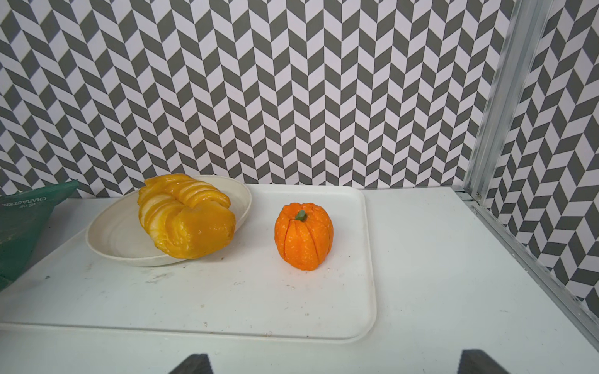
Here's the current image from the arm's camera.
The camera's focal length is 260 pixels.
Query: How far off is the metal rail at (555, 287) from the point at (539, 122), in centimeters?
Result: Close to 20.9 cm.
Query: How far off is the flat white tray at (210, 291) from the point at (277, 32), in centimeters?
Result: Close to 33.5 cm.
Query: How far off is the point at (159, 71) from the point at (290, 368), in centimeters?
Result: Close to 41.4 cm.
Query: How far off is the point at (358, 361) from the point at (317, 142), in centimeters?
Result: Close to 32.5 cm.
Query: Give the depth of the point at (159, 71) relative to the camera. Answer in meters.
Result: Roughly 0.413 m from the viewpoint.
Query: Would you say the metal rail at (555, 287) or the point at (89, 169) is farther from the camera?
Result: Looks like the point at (89, 169).
